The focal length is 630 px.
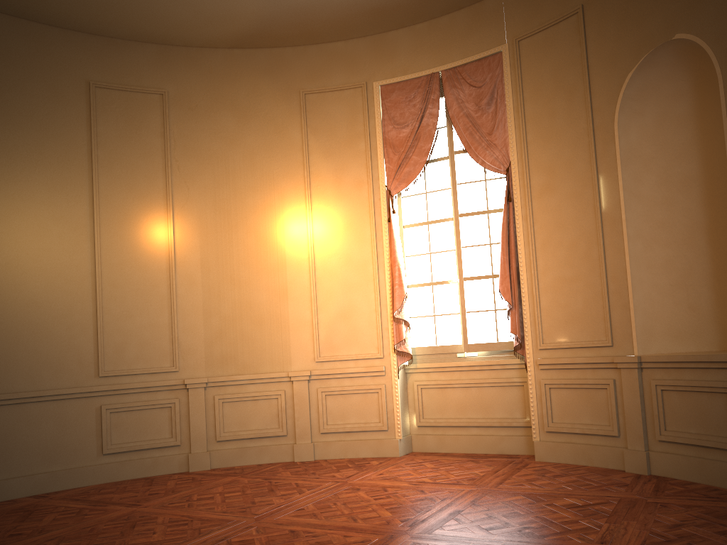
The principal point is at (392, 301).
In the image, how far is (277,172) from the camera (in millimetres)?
6480

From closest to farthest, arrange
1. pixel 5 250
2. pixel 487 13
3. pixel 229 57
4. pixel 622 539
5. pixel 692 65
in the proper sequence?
pixel 622 539, pixel 692 65, pixel 5 250, pixel 487 13, pixel 229 57

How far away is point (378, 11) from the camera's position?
601 centimetres

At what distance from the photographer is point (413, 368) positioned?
639cm

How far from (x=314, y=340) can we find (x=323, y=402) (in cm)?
62

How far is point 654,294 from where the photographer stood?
490cm

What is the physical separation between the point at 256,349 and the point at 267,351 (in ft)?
0.35

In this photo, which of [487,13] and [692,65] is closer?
[692,65]

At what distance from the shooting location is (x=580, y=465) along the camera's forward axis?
205 inches

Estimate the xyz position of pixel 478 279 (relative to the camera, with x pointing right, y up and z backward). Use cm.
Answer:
(83, 21, -602)

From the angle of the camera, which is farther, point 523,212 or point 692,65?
point 523,212

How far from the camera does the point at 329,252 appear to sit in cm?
641

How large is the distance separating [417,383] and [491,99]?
2829mm

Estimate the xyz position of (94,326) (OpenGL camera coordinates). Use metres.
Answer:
(-2.77, -0.23, -5.85)

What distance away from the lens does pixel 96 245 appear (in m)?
5.90

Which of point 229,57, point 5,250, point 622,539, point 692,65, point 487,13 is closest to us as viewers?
point 622,539

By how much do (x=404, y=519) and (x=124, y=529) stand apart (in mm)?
1843

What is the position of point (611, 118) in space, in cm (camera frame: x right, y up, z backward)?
(173, 145, -499)

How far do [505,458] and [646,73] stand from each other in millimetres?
3415

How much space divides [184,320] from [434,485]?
3.01m

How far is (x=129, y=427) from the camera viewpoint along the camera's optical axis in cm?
592

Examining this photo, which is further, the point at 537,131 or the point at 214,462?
the point at 214,462

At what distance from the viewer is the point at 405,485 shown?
4.89 metres
